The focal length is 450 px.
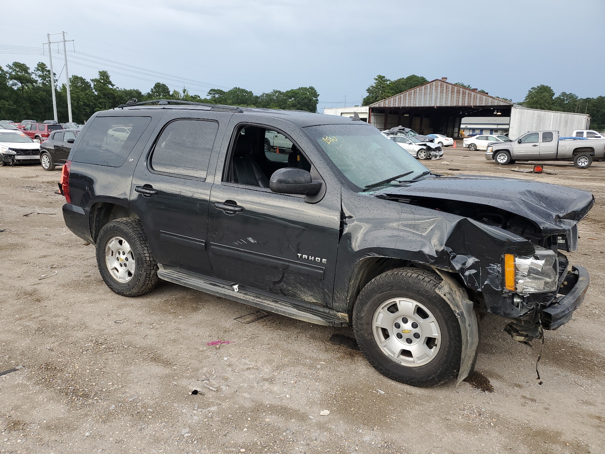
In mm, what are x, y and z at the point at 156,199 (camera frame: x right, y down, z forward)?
(-1389, -261, 4270)

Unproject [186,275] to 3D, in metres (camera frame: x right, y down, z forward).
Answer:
(-1.13, 0.47, 4.37)

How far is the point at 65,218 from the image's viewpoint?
17.3ft

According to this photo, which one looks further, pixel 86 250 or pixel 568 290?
pixel 86 250

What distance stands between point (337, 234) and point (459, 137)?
222ft

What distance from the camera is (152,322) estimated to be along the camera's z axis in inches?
169

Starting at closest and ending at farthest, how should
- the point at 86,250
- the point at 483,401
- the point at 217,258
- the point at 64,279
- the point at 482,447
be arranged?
the point at 482,447
the point at 483,401
the point at 217,258
the point at 64,279
the point at 86,250

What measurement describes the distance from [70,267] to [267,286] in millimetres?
3391

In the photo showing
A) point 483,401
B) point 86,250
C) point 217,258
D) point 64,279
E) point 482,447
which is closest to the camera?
point 482,447

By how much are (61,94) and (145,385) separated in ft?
282

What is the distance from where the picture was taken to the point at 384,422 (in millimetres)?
2887

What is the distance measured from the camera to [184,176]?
4133 millimetres

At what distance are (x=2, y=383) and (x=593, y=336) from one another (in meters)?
4.91

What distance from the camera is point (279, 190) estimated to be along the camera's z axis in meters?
3.33

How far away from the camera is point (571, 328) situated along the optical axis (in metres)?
4.29

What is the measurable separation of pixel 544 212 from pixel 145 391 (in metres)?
3.07

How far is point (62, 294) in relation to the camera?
4918mm

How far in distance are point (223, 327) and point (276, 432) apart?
5.11ft

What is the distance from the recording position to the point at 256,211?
3.69m

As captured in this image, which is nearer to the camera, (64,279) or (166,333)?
(166,333)

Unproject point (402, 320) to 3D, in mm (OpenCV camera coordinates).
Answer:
(721, 672, 3219)

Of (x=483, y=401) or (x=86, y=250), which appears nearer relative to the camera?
(x=483, y=401)

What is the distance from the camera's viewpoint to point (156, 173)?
4.32m
